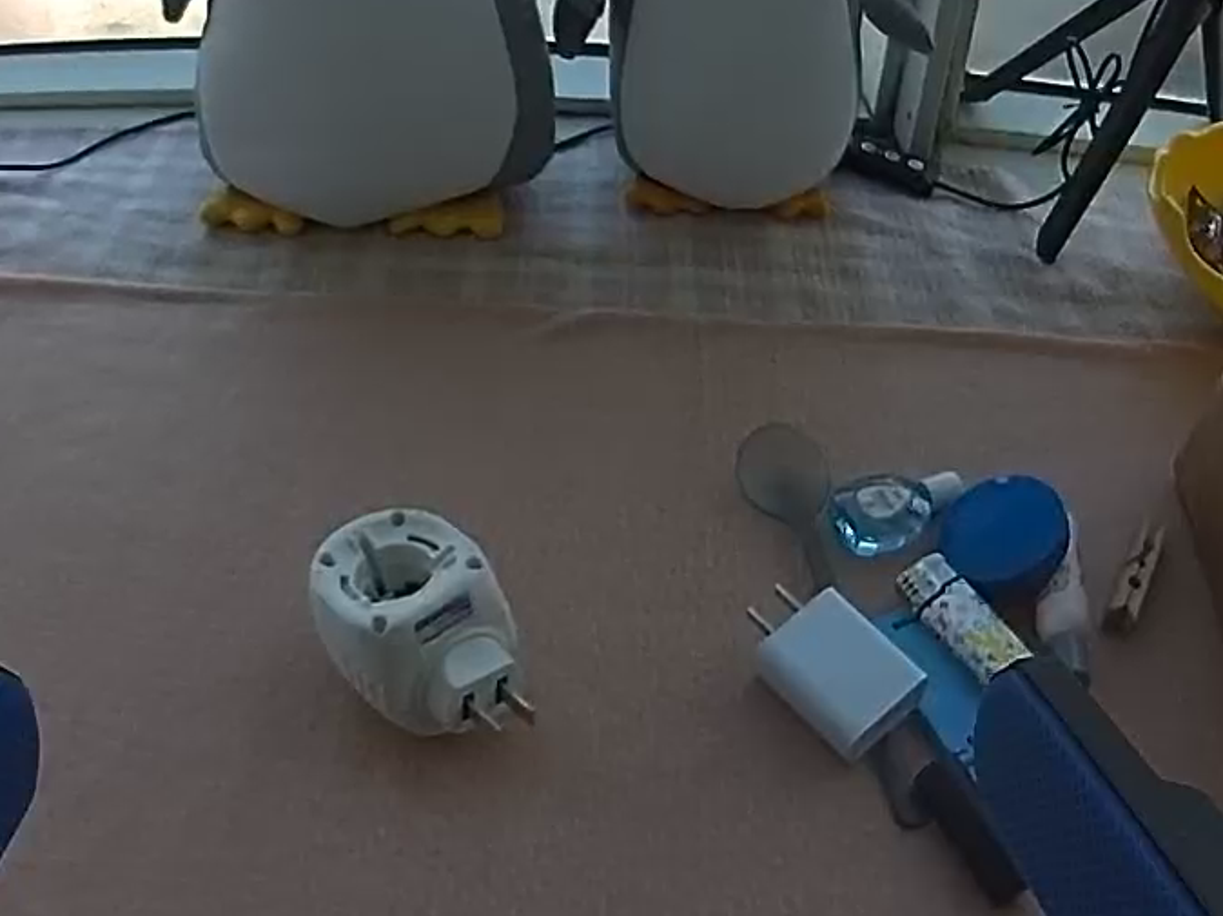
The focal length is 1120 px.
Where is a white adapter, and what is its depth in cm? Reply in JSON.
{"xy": [418, 619], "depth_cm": 31.2}
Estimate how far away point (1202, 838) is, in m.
0.072
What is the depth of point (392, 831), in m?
0.310
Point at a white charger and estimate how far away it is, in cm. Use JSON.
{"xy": [835, 679], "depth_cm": 32.2}
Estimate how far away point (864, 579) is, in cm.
37.8
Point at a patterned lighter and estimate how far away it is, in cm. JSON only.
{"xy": [968, 619], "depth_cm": 34.8}
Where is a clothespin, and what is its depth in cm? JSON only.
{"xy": [1134, 579], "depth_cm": 36.1}
